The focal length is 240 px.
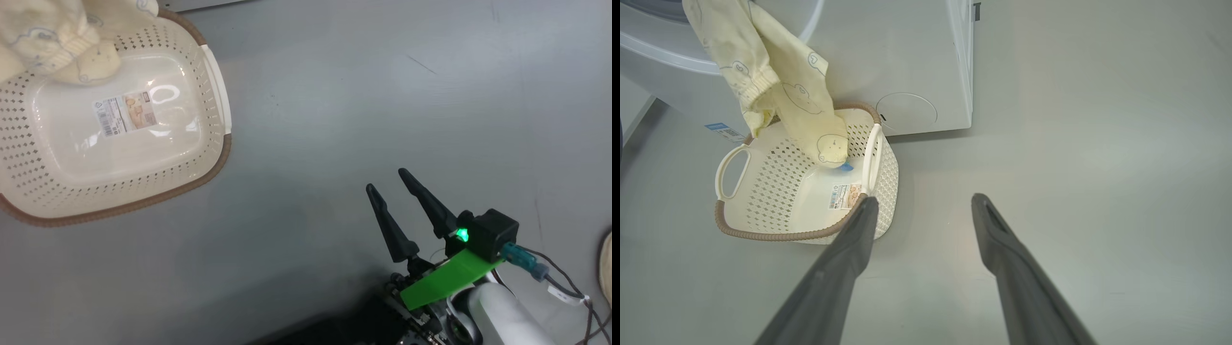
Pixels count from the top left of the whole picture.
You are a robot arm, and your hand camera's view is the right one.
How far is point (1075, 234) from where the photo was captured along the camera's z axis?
1.120 ft

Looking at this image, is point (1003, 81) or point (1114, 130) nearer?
point (1114, 130)

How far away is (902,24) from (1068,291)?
402 mm

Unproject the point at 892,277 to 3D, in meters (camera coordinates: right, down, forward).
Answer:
(-0.055, 0.177, 0.387)

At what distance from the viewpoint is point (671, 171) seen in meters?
0.721

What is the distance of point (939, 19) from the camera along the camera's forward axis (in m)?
0.262

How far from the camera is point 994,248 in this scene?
8.0 centimetres

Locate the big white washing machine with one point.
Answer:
[906, 58]

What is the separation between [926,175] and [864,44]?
0.796ft

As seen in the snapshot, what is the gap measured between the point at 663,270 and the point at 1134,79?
1134 millimetres

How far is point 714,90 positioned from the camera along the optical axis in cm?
40.2

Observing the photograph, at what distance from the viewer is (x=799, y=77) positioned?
1.087 feet

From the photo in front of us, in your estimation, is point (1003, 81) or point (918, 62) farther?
point (1003, 81)

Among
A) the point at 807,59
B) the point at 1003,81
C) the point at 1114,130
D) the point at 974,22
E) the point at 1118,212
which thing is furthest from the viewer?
the point at 974,22

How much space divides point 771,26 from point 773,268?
1.402ft

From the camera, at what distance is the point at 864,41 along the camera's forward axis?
0.966 feet

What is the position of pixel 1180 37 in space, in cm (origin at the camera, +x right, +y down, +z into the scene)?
(50.9, -26.4, 43.9)

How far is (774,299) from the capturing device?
1.411 feet
